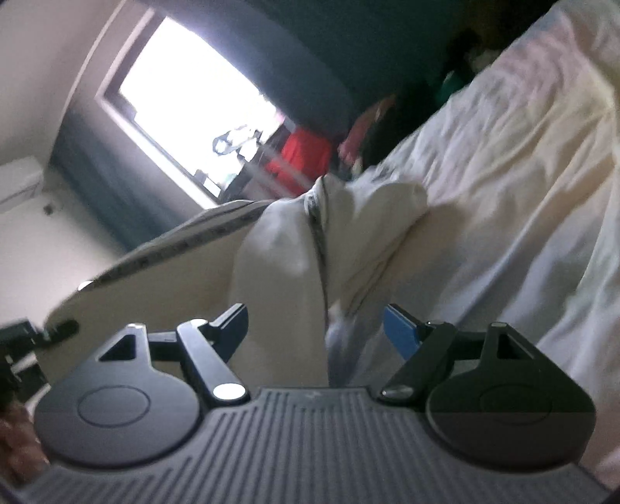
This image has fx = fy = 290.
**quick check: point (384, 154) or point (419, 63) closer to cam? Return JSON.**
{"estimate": "point (384, 154)"}

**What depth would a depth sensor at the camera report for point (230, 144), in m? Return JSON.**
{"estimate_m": 1.102}

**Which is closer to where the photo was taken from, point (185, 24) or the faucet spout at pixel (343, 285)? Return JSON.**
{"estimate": null}

